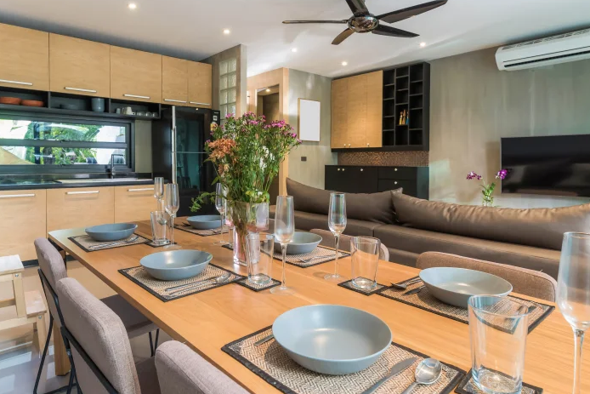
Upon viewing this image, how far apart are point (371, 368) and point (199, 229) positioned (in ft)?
4.80

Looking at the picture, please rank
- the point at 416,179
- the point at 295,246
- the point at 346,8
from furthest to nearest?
the point at 416,179 → the point at 346,8 → the point at 295,246

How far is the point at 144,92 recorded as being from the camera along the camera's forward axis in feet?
14.1

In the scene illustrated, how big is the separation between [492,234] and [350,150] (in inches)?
187

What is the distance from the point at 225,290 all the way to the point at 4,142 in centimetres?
392

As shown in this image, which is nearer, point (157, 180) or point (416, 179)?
point (157, 180)

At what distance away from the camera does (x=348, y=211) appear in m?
2.57

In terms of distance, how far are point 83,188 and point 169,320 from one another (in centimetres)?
338

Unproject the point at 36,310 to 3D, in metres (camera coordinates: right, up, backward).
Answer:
(-1.35, -0.58, -1.91)

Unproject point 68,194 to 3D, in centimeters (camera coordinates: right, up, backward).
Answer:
(-226, 3, -363)

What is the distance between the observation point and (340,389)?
2.12 feet

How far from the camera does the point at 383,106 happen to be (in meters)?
5.93

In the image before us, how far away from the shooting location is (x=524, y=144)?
4.69 m

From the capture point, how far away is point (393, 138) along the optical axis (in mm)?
5885

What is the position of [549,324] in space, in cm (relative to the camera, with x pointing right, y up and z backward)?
(60, -30, -91)

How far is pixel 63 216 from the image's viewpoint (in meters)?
3.62

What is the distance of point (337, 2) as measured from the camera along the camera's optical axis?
11.1 ft

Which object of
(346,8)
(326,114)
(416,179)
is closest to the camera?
(346,8)

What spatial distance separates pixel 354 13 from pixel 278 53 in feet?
7.26

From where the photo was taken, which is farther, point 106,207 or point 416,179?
point 416,179

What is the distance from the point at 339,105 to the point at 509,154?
9.29 feet

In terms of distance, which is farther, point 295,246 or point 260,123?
point 295,246

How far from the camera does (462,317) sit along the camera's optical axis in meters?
0.92
